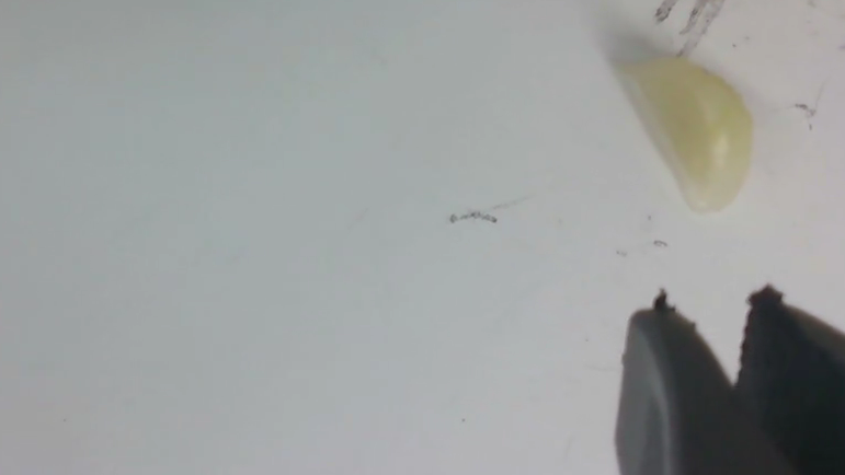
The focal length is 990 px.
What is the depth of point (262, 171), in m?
0.37
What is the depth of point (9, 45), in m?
0.39
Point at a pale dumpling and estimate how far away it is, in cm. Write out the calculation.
Location: (692, 109)
Edges: (663, 58), (737, 193)
Span in the image = sqrt((737 - 663)^2 + (193 - 58)^2) = 154 px
Real span: about 5.3 cm
Depth = focal length * real span / span in the image = 990 * 5.3 / 154 = 34.1 cm
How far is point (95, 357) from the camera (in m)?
0.35
